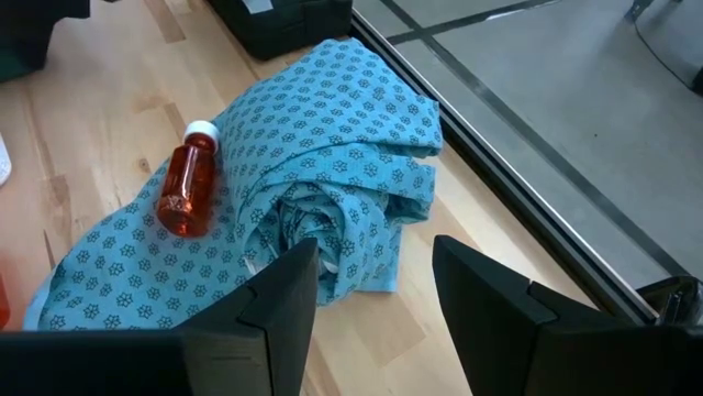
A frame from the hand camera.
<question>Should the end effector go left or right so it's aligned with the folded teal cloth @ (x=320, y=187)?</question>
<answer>left</answer>
